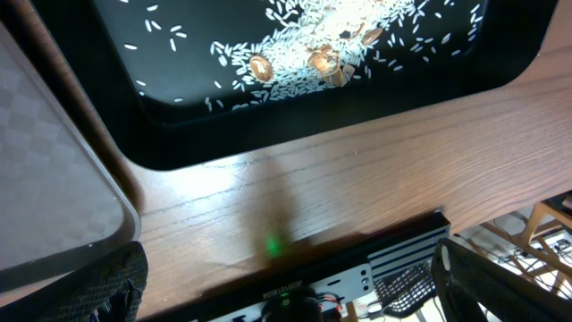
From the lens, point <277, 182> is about 26cm away.
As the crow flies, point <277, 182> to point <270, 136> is 8cm.
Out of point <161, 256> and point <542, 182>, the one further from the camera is point <542, 182>.
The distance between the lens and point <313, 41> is 19cm.
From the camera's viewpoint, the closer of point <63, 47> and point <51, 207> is point <63, 47>.
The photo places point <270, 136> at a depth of 19cm.
